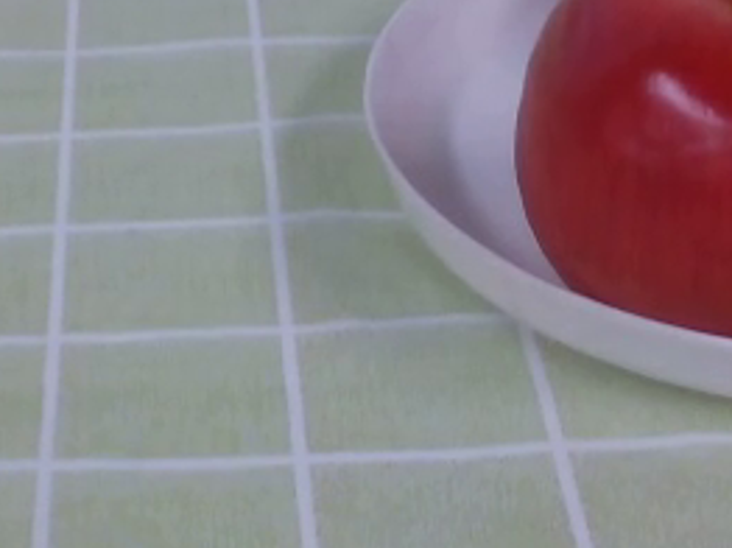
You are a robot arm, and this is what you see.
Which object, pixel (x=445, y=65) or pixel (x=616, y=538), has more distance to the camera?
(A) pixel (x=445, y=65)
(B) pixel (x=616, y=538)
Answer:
A
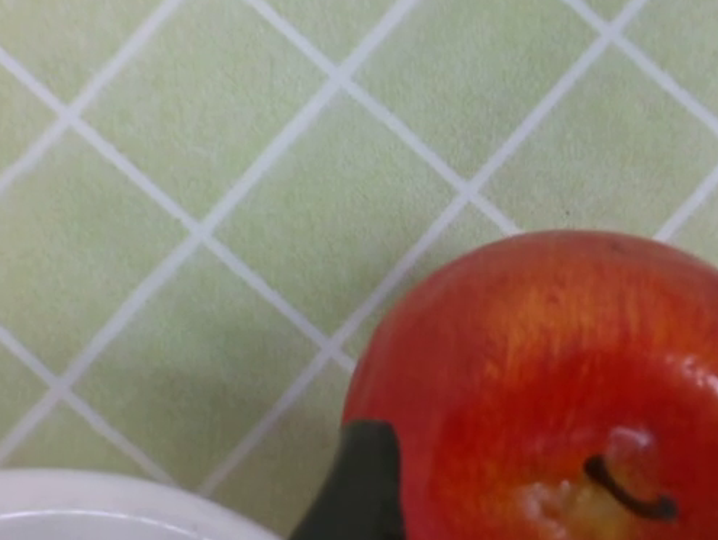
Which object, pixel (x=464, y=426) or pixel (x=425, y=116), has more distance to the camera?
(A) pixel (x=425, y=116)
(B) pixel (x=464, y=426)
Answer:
A
